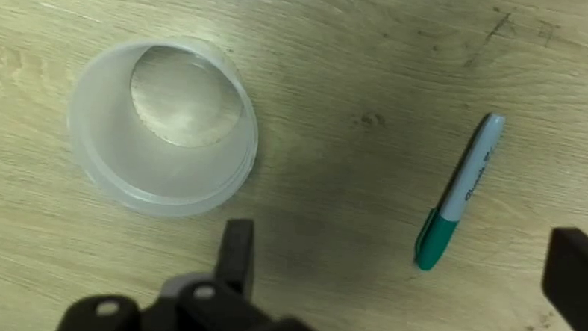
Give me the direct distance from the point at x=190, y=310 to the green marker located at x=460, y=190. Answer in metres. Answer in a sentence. Taking depth into account, the point at x=190, y=310 and the green marker located at x=460, y=190 are 0.338 metres apart.
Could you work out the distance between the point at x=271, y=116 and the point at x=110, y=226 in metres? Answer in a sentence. Measured in 3D, the distance from the point at x=271, y=116 to the point at x=110, y=226 is 0.171 metres.
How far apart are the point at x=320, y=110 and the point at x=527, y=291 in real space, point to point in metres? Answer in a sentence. The Euclidean distance from the point at x=320, y=110 to the point at x=527, y=291 measures 0.250 metres.
